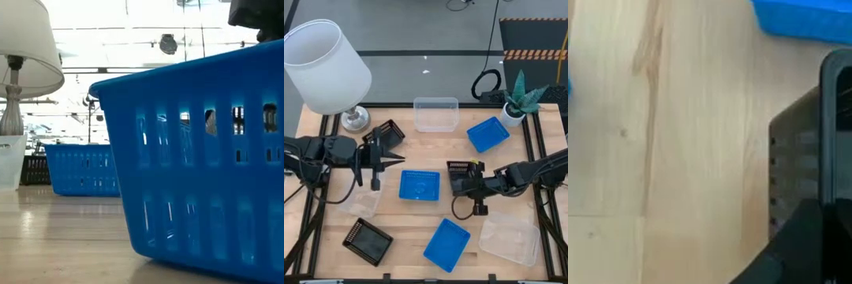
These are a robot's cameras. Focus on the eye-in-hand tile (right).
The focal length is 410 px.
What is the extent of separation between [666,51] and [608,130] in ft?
0.168

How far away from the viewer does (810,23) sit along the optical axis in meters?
0.192

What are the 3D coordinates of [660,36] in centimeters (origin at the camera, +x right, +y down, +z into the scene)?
(-2.5, -5.7, 22.9)

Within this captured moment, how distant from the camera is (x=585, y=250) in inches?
8.22

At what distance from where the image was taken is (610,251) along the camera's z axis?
0.208 m

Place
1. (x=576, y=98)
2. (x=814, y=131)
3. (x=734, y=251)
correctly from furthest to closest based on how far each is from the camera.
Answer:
(x=576, y=98) → (x=734, y=251) → (x=814, y=131)

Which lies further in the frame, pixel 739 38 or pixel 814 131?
pixel 739 38

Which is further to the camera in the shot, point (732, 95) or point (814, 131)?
point (732, 95)

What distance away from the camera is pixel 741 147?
215mm

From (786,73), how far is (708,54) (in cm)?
4.3

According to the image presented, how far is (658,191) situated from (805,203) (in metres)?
0.122

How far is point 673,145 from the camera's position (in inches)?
8.54

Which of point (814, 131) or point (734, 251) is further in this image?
point (734, 251)

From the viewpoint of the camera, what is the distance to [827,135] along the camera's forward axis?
98 millimetres

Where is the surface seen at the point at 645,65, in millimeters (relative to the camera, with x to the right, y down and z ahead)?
(-33, -40, 226)

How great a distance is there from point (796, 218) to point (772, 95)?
0.138 meters

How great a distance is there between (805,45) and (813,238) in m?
0.168

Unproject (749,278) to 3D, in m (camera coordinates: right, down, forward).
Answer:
(0.006, 0.021, 0.064)

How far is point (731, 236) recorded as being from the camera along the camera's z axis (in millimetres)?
206

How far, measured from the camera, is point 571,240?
21.0 cm

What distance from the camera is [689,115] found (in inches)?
8.64

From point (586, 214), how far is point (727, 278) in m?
0.075

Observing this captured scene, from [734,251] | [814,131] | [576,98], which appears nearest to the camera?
[814,131]
